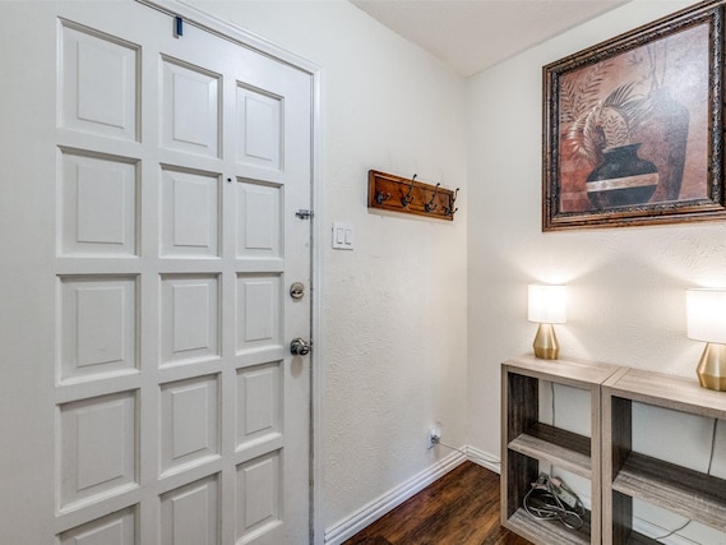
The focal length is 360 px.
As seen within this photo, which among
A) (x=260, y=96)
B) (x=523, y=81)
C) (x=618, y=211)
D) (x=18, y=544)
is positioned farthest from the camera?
(x=523, y=81)

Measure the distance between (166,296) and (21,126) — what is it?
563 mm

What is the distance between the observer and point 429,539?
162 cm

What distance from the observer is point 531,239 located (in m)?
1.98

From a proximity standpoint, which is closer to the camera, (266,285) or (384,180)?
(266,285)

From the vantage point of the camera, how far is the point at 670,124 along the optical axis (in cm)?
150

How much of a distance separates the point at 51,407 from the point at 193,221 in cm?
65

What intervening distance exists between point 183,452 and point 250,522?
1.35ft

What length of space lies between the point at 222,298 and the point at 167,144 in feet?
1.73

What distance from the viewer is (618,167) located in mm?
1650

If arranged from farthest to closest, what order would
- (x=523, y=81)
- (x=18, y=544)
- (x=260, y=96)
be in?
1. (x=523, y=81)
2. (x=260, y=96)
3. (x=18, y=544)

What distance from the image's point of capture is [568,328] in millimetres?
1833

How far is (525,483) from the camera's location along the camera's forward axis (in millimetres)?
1805

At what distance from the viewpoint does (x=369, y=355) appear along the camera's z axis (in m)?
1.74

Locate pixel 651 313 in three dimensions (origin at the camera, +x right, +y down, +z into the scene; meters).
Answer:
(1.28, 0.18, 1.57)

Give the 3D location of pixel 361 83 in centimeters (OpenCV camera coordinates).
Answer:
(0, -89, 170)

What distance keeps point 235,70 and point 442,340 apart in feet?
5.48

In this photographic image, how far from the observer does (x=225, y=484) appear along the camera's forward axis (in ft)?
4.28

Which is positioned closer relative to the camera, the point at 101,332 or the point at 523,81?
the point at 101,332

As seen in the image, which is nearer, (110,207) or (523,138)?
(110,207)

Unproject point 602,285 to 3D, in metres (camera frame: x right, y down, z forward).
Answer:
(1.17, 0.06, 1.72)

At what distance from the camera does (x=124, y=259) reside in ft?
3.60

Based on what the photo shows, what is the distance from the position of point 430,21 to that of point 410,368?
68.9 inches
